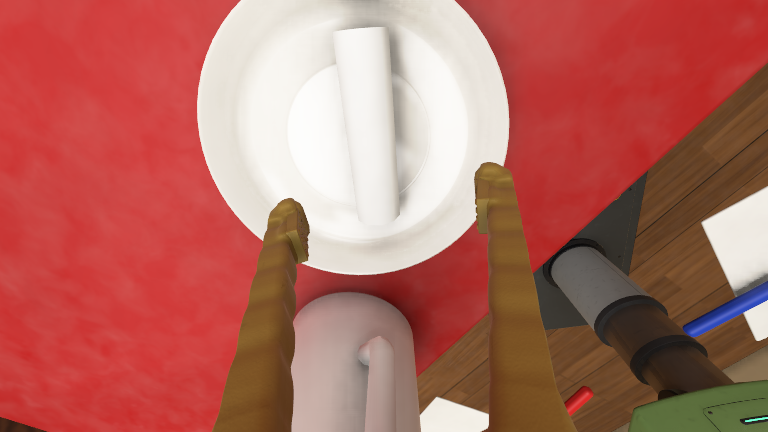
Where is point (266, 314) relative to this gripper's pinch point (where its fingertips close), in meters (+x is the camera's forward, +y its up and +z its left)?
(-0.083, -0.039, 0.038)

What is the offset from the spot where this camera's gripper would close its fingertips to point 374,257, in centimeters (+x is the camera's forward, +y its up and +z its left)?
(14.5, -5.3, 1.3)

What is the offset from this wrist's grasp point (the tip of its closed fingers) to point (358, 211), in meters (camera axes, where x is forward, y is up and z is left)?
(0.116, -0.005, 0.027)

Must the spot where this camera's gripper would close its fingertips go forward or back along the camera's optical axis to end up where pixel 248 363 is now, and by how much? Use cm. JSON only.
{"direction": "back", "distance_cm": 9.9}

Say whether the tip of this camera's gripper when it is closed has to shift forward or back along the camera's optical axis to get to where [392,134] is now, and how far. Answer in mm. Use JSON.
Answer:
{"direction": "forward", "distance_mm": 83}

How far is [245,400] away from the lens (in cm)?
6.6

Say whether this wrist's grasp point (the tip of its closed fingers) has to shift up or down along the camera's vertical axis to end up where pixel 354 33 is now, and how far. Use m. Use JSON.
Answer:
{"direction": "up", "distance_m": 0.119}

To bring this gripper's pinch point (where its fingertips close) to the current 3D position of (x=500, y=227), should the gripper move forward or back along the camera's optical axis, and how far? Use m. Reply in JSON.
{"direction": "back", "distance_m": 0.064}

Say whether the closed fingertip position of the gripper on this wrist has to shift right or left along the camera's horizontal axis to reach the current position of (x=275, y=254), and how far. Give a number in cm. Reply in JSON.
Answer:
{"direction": "left", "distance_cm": 4.7}

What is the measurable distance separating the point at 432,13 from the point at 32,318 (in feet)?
2.08

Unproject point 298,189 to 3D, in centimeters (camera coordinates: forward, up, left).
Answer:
(31.3, 2.8, 9.0)

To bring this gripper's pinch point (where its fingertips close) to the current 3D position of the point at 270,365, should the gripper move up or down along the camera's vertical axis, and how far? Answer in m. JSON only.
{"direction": "down", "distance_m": 0.046}

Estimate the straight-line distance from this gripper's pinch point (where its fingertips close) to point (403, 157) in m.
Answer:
0.14

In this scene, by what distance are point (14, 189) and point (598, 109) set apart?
61.9 centimetres

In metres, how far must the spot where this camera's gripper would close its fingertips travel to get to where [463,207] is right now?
0.14

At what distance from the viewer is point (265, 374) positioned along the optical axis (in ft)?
0.23

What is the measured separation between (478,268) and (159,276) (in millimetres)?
403

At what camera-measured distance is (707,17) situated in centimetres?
25.0

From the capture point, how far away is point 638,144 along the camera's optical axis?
29.7cm

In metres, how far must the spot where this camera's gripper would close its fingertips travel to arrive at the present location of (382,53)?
0.12
